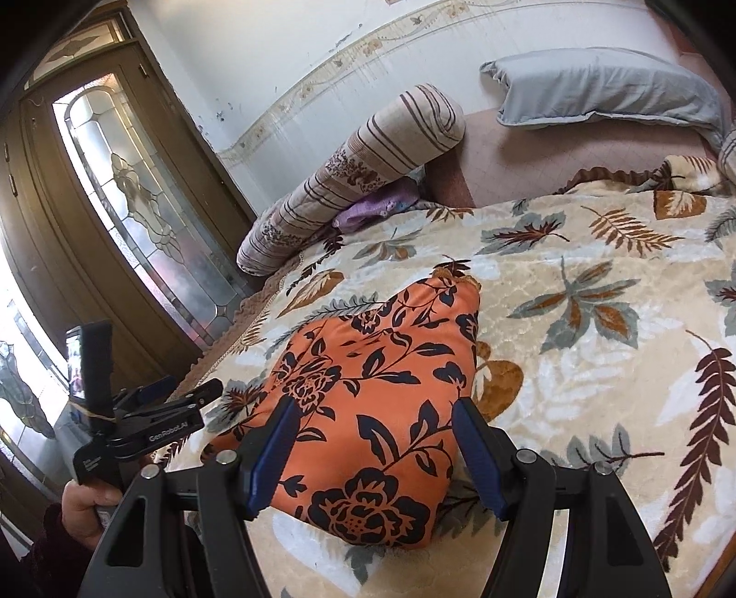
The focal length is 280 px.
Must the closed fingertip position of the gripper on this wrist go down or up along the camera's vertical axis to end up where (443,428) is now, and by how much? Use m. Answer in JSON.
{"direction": "down", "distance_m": 0.037}

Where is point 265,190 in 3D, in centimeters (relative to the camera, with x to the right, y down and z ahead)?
(-49.4, -61.3, 112.8)

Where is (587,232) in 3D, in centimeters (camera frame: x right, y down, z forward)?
(31.1, -13.2, 30.9)

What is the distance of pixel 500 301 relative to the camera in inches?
12.25

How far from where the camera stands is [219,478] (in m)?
0.064

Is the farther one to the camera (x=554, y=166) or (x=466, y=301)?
(x=554, y=166)

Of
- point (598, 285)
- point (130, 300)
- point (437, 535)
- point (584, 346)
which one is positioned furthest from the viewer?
point (130, 300)

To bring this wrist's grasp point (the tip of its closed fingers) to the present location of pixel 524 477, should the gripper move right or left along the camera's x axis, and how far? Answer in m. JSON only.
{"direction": "right", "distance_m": 0.043}

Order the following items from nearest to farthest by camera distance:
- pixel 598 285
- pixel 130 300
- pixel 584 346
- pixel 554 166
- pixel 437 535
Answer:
pixel 437 535 < pixel 584 346 < pixel 598 285 < pixel 554 166 < pixel 130 300

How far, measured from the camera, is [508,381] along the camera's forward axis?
23.3 cm

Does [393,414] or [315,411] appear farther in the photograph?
[315,411]

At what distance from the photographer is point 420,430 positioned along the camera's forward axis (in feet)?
0.612

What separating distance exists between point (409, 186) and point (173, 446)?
733 mm

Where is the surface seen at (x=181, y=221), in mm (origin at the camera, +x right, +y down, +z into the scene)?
(-760, -407, 876)

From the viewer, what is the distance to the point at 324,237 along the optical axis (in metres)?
0.718

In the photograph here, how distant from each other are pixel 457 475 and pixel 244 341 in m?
0.536

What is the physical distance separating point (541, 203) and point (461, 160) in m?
0.195

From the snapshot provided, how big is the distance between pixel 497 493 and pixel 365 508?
11.5 cm

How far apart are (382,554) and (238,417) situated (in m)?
0.289

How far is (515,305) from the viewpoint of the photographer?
29.5 cm

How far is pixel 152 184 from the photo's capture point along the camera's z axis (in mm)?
754

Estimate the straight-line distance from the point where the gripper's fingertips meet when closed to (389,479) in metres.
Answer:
0.073

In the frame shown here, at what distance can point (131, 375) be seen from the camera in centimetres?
69.9

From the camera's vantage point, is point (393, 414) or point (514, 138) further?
point (514, 138)

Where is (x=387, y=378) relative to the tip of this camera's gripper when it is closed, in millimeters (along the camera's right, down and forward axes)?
(10, 8, 100)

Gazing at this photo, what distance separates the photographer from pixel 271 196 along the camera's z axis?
1.145 meters

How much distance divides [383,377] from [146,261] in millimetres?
1028
